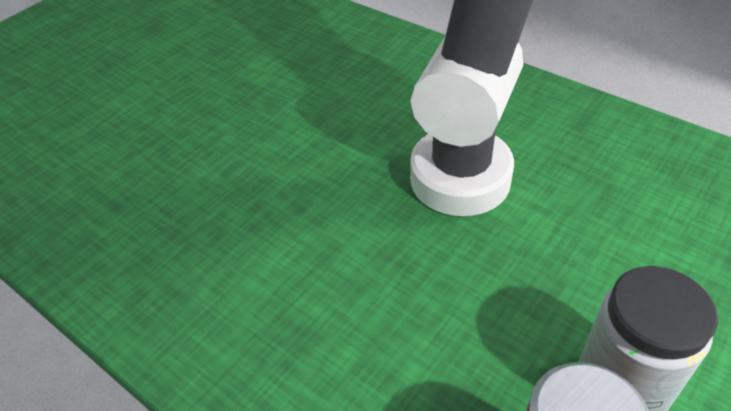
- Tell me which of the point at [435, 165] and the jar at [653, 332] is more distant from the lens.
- The point at [435, 165]
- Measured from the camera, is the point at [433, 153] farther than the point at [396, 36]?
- No
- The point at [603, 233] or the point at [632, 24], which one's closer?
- The point at [603, 233]
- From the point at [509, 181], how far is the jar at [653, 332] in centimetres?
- ~24.9 cm
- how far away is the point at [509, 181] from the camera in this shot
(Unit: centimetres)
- ~60.9 cm
